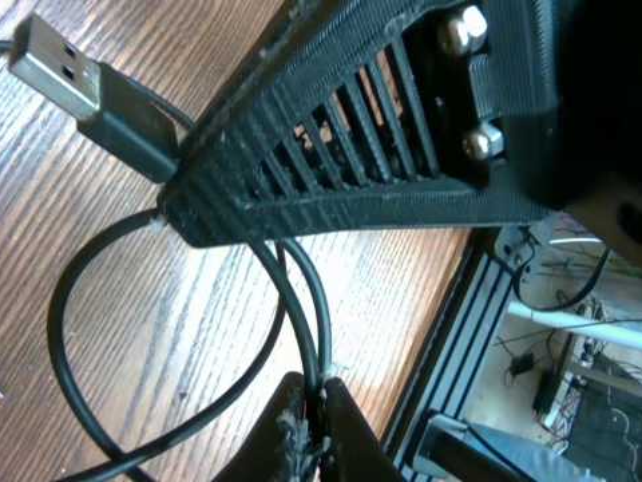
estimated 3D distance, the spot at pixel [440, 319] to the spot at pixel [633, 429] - 2.41 m
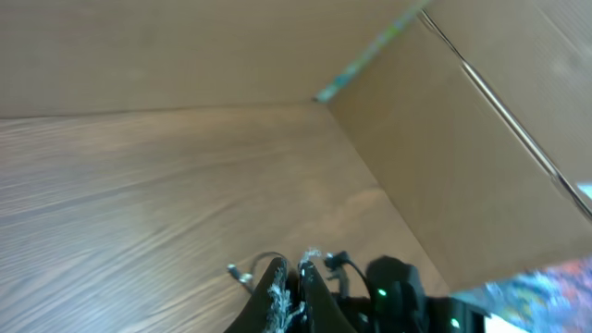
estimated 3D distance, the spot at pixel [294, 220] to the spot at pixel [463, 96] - 0.62 m
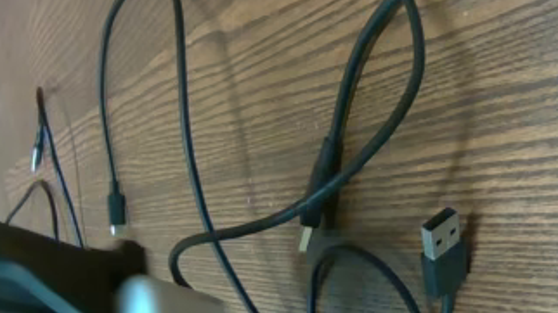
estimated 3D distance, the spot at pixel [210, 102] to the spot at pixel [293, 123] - 0.08 m
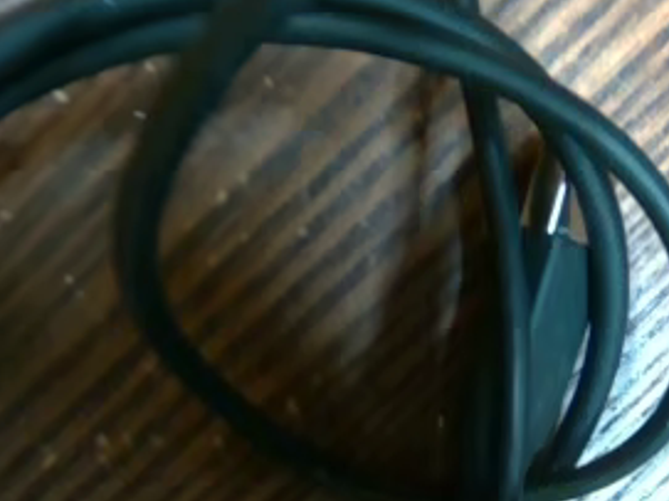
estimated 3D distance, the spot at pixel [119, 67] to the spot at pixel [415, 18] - 0.03 m
